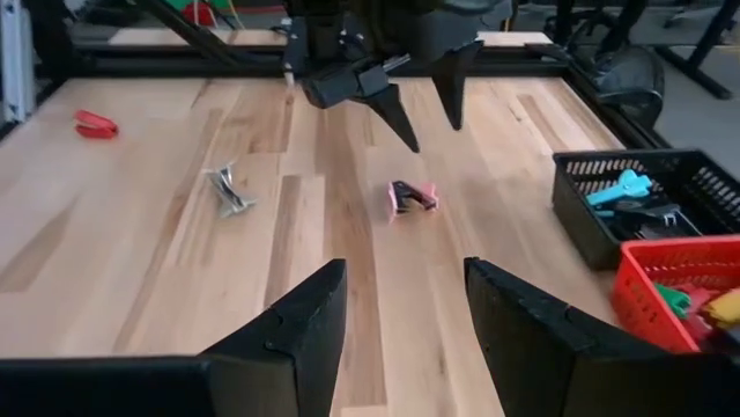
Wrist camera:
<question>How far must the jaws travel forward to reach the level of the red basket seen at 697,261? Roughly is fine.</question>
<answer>6 inches.</answer>
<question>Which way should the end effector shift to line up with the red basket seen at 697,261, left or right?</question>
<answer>Right.</answer>
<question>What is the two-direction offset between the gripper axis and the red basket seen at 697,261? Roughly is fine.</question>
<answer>Right by 9 inches, then down by 3 inches.</answer>
